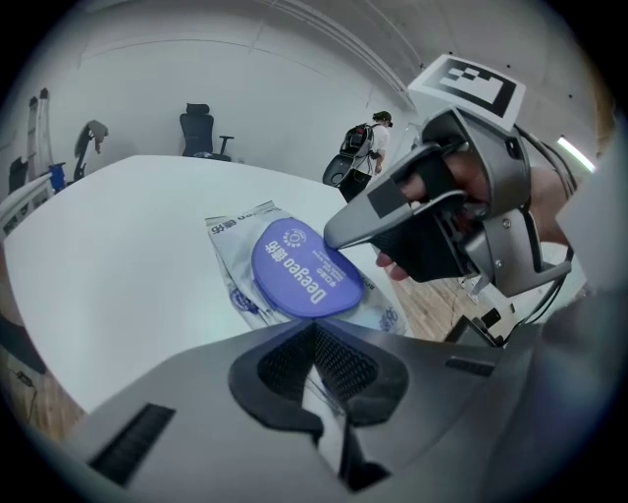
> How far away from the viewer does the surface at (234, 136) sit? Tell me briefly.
The depth of the surface at (234, 136) is 1.76m.
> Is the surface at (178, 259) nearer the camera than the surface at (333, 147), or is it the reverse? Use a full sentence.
Of the surface at (178, 259) and the surface at (333, 147), nearest the camera position is the surface at (178, 259).
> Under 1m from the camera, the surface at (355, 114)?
no
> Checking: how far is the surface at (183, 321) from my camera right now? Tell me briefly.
The depth of the surface at (183, 321) is 0.09m.
